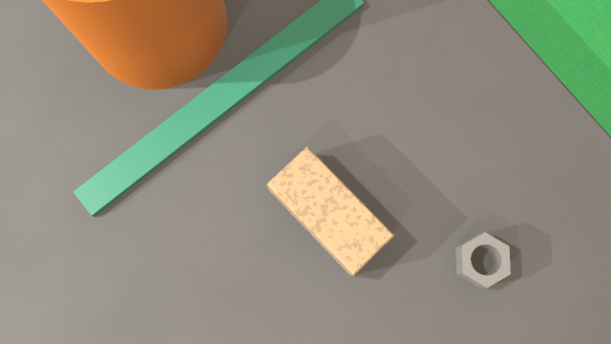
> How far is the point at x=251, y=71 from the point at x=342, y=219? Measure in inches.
4
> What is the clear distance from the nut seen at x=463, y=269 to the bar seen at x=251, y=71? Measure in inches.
6
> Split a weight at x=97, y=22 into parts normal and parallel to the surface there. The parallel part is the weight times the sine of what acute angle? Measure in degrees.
90
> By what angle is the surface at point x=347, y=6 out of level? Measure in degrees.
1
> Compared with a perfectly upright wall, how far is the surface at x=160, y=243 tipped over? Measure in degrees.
90
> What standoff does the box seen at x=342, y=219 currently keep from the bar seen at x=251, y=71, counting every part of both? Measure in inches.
2
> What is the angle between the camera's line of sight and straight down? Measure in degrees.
10
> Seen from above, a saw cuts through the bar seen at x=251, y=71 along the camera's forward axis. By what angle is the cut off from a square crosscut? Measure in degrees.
40
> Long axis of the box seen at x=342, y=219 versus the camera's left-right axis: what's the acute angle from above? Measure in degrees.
46
